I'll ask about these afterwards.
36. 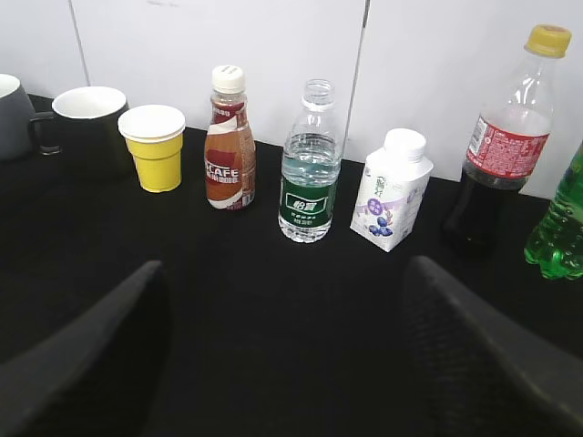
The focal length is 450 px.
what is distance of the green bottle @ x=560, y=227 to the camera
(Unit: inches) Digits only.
17.0
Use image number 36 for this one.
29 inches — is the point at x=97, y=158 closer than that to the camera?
Yes
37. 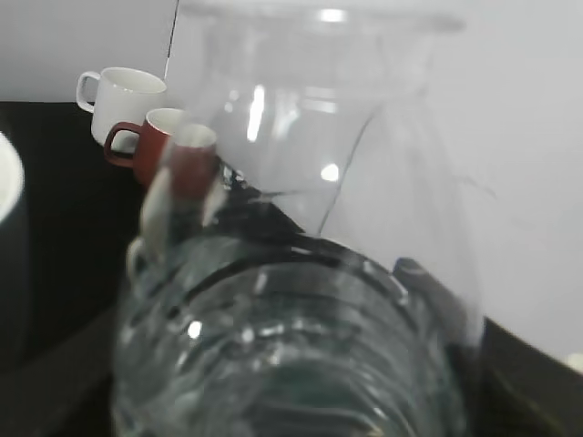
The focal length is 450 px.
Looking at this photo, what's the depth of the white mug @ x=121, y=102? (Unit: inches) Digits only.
22.2
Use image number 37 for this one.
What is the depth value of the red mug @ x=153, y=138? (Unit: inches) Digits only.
19.7
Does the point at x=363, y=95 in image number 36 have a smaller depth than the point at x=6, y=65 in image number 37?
Yes
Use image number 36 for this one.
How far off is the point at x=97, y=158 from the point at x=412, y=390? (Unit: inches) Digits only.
16.1
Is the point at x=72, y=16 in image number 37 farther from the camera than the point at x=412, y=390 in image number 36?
Yes
